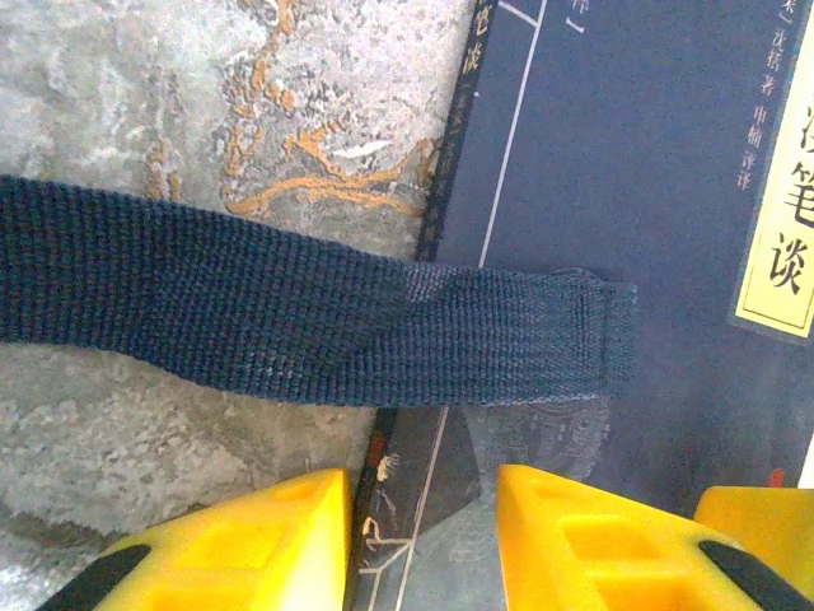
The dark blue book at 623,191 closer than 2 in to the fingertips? no
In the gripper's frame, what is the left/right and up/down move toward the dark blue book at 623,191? right 1.7 in, up 1.9 in
